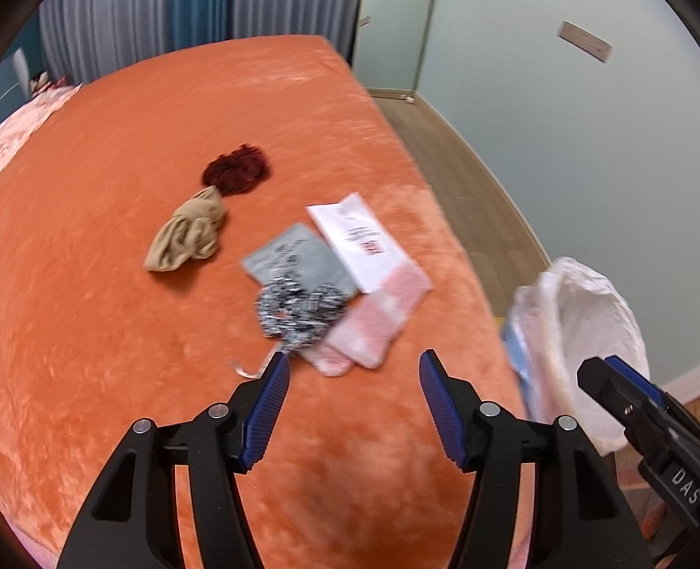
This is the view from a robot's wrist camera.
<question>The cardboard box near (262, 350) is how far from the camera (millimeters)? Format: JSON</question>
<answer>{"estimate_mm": null}</answer>
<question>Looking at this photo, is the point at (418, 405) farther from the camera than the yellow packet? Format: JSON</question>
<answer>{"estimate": null}</answer>
<question>Point to the dark red scrunchie. Format: JSON</question>
<answer>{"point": [235, 169]}</answer>
<question>Point to a black-and-white scrunchie, then give the depth in millimeters. Format: JSON</question>
<answer>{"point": [297, 310], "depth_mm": 218}</answer>
<question>checking depth order, the grey packet near (301, 260) or the point at (298, 152) nearer the camera? Format: JSON</question>
<answer>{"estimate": "grey packet near (301, 260)"}</answer>
